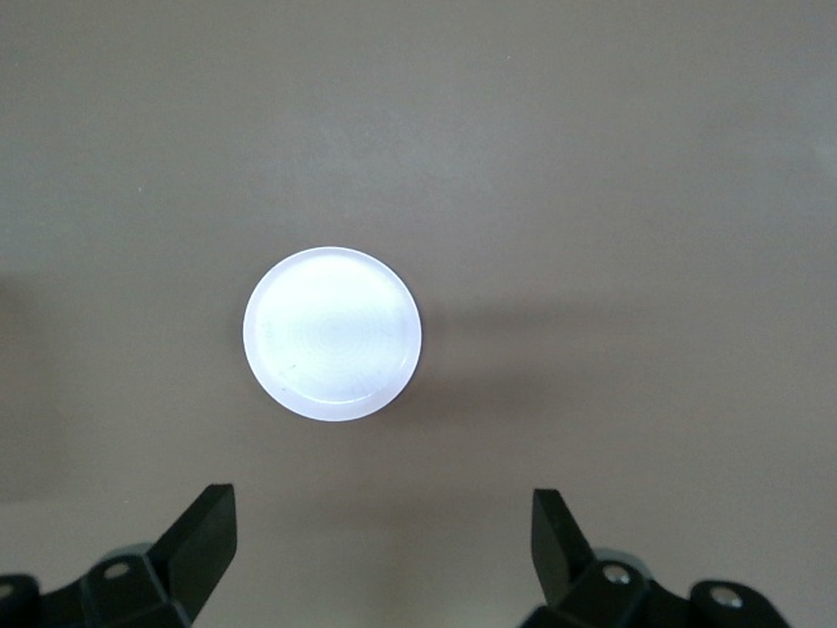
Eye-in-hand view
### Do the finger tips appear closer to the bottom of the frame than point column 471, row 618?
No.

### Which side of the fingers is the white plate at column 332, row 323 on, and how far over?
Left: 8.0 centimetres.

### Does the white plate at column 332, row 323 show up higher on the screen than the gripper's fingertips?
Yes.

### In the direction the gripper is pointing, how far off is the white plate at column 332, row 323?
37.7 centimetres.

